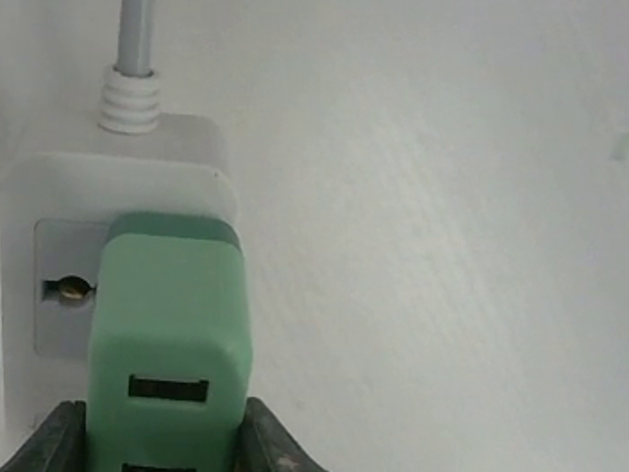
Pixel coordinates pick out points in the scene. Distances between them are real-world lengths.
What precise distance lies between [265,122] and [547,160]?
0.085 metres

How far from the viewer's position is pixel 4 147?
0.207 metres

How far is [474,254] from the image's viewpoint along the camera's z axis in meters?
0.248

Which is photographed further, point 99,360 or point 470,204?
point 470,204

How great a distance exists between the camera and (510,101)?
0.240 m

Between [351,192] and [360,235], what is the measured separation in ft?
0.044

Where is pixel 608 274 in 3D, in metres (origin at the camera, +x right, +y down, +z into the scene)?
(0.089, 0.013, 0.260)

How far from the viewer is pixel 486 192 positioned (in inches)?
9.61

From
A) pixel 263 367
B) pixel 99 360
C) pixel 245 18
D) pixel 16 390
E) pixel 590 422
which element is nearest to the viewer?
pixel 99 360

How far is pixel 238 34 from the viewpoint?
0.710 ft

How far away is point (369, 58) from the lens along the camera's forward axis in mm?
227

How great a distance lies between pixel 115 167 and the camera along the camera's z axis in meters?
0.147

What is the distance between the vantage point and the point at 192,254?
5.51 inches

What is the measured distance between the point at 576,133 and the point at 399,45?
60mm

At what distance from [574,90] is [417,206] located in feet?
0.179

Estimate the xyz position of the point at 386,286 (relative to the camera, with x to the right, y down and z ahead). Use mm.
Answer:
(21, 16, 244)

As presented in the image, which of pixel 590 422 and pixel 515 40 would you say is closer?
pixel 515 40

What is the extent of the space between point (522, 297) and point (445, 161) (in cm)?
5.1

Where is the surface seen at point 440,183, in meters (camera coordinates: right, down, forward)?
(0.035, -0.015, 0.240)

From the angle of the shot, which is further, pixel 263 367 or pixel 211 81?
pixel 263 367

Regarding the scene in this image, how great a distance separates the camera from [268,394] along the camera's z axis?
9.53 inches

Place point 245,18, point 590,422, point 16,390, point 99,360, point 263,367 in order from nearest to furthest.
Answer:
1. point 99,360
2. point 16,390
3. point 245,18
4. point 263,367
5. point 590,422
